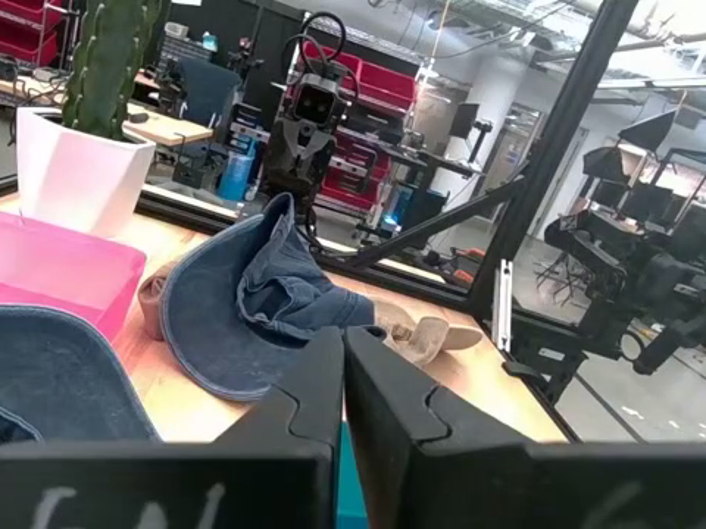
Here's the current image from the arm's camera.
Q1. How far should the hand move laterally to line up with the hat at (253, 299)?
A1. Left 5.6 centimetres

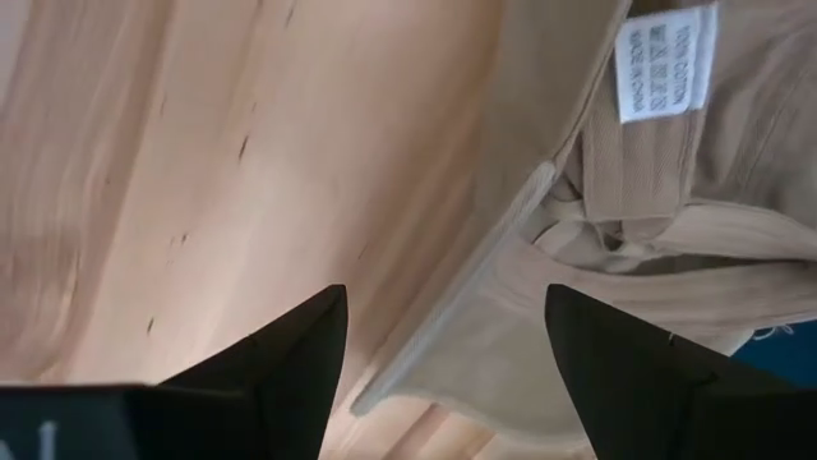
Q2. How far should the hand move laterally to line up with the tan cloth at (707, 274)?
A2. Right 12.6 centimetres

